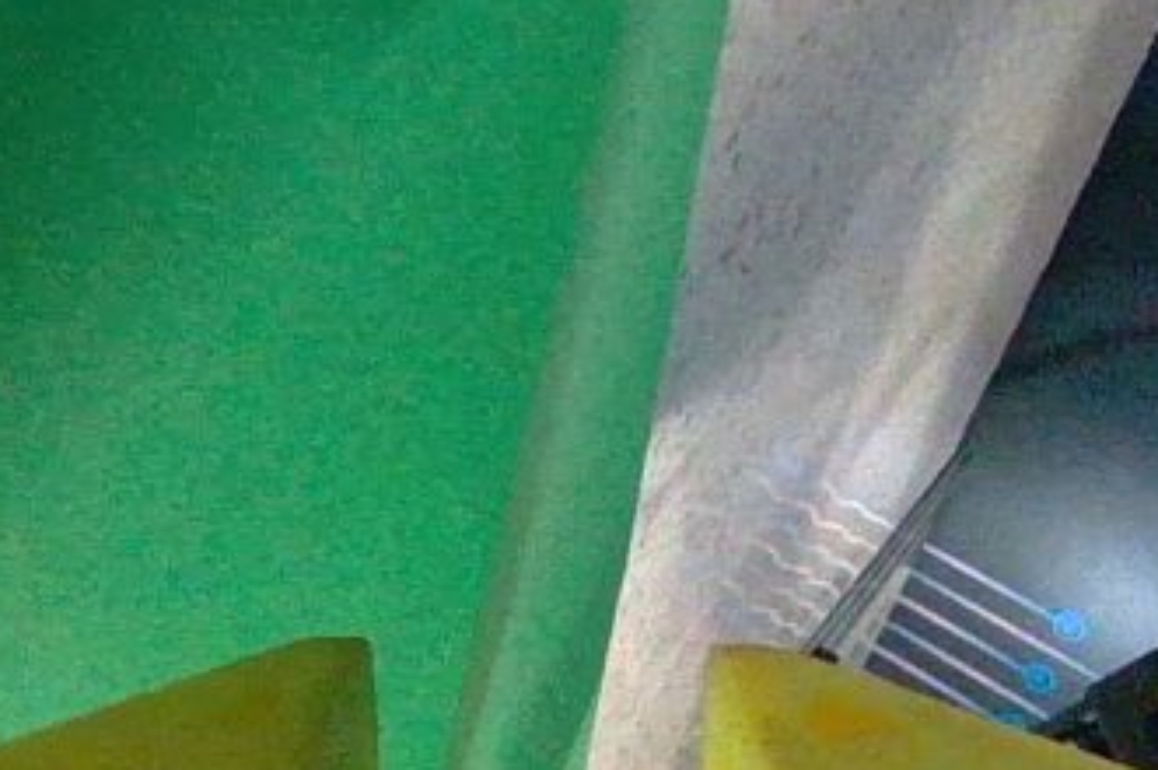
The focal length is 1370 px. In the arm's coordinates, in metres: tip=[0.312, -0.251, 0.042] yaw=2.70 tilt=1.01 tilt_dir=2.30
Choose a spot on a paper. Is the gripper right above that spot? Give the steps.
Paper: at (243, 257)
Going straight down, the gripper lands at: (205, 493)
Offset right in the image ≈ 0.009 m
Offset up in the image ≈ 0.019 m
Image right, in the arm's axes = (cos(yaw), sin(yaw)) = (cos(2.70), sin(2.70)) = (-0.904, 0.427)
Image up, in the arm's axes = (-sin(yaw), cos(yaw)) = (-0.427, -0.904)
Move = offset right × image right + offset up × image up = 0.009 × (-0.904, 0.427) + 0.019 × (-0.427, -0.904) = (-0.016, -0.013) m
Target = tip + move = (0.312, -0.251) + (-0.016, -0.013) = (0.296, -0.264) m
Length of the move = √((-0.016)² + (-0.013)²) = 0.021 m
Lined up (within 0.02 m)? 0.021 ≥ 0.02, so no
